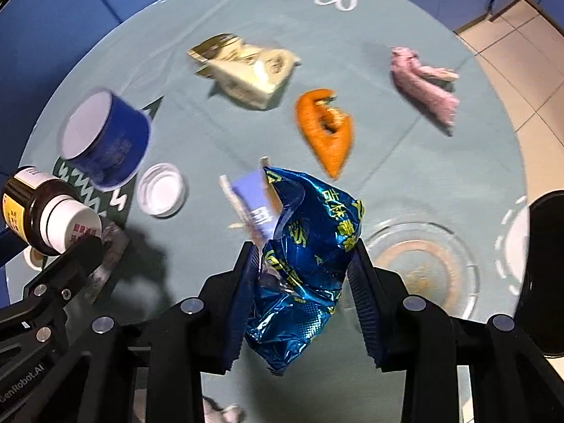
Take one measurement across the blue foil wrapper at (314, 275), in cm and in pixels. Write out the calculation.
Physical size ~ 3.1 cm
Edges: (261, 269), (343, 279)
Size in the image = sqrt((343 - 261)**2 + (279 - 269)**2) = 83 px
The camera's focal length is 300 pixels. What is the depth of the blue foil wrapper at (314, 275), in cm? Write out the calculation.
Distance = focal length * physical size / size in the image = 300 * 3.1 / 83 = 11.2 cm
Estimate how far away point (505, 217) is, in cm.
17.2
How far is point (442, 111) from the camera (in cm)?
18.5
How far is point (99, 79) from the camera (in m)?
0.298
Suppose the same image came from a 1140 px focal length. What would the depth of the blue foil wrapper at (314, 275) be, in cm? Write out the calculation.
Distance = focal length * physical size / size in the image = 1140 * 3.1 / 83 = 42.6 cm
